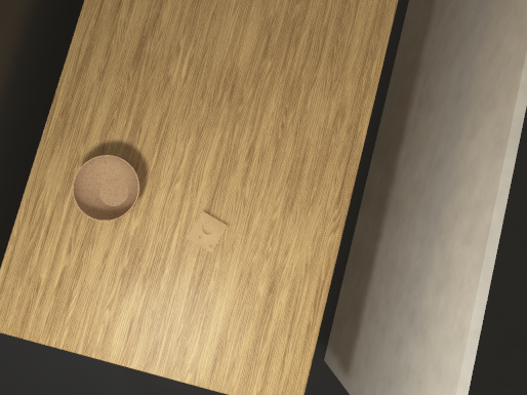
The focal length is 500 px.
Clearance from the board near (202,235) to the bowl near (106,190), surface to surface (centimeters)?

14 cm

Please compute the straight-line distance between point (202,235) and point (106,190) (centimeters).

25 cm

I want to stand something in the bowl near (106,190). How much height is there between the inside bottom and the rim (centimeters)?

7 cm

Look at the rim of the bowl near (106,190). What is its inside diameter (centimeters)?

14 cm

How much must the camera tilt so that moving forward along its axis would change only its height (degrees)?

7°

